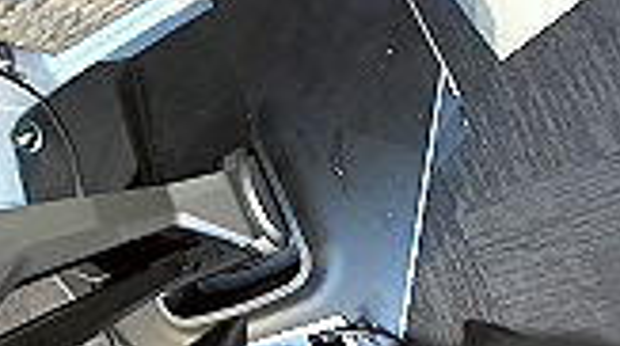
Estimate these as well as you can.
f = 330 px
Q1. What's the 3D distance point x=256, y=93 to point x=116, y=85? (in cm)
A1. 24.1 cm

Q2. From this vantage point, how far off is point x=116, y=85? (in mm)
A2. 507 mm

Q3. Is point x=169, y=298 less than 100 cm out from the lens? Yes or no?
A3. yes

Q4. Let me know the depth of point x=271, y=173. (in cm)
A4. 38.8 cm

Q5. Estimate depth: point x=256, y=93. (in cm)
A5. 44.0 cm

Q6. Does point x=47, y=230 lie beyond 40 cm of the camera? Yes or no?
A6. no

